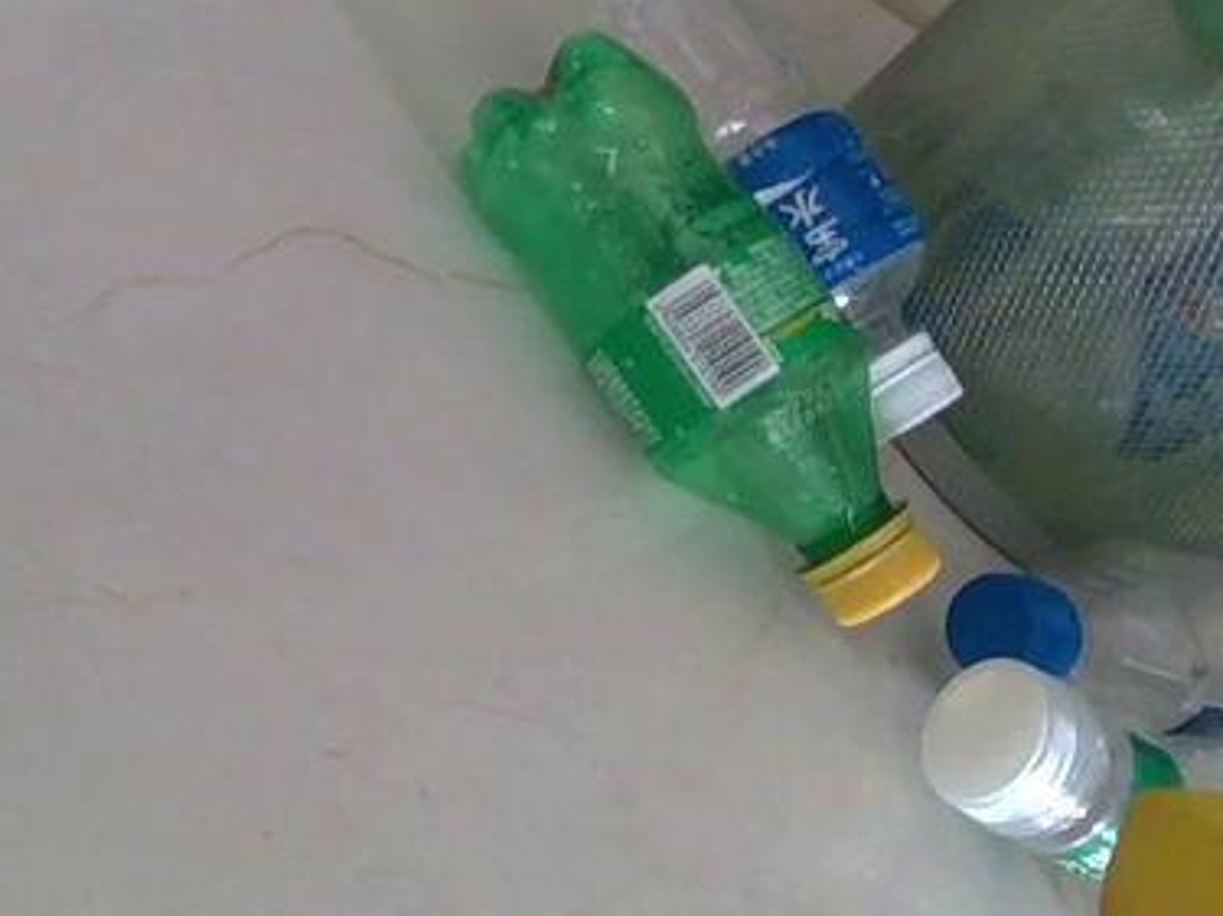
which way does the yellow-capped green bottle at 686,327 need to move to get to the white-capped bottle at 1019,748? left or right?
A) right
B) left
A) right
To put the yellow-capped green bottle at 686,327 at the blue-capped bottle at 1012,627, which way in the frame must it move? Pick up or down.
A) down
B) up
A) down
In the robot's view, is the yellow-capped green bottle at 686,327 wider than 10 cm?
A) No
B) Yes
A) No
